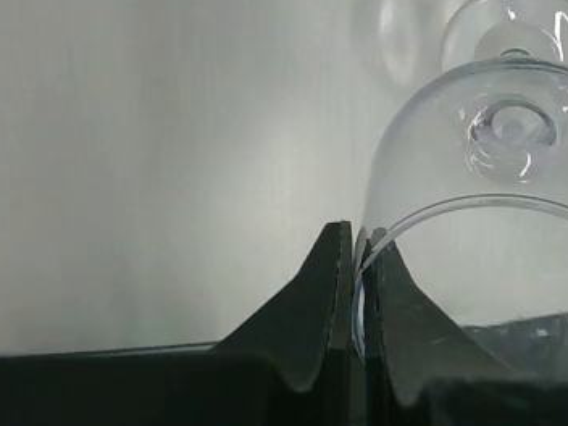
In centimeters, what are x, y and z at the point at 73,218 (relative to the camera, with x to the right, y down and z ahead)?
(-11.8, 0.2, 37.1)

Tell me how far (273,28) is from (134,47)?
75mm

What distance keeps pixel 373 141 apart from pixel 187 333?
162 mm

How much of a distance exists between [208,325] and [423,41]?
21.2 cm

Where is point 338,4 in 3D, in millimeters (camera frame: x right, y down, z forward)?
(30, -116, 341)

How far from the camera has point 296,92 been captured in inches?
13.97

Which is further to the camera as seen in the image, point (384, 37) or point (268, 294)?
point (268, 294)

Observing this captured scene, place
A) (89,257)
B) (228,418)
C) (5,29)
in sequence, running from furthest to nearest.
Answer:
(89,257), (5,29), (228,418)

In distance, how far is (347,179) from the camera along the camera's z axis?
0.37 meters

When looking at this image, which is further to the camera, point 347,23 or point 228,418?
point 347,23

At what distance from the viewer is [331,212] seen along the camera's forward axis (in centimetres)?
37.8

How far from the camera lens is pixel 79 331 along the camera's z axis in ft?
1.29

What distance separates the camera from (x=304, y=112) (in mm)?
359

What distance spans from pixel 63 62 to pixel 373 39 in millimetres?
168

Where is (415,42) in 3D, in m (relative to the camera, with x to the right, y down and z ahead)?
(0.075, -0.097, 0.349)

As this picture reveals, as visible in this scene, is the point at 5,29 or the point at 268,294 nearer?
the point at 5,29

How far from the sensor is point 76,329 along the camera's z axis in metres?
0.39

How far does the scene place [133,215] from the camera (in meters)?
0.37

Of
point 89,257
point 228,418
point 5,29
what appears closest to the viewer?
point 228,418

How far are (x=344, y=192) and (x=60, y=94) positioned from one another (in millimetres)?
166

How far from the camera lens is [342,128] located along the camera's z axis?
1.190 feet

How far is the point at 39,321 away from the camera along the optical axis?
15.31 inches

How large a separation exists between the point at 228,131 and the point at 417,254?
24.2cm
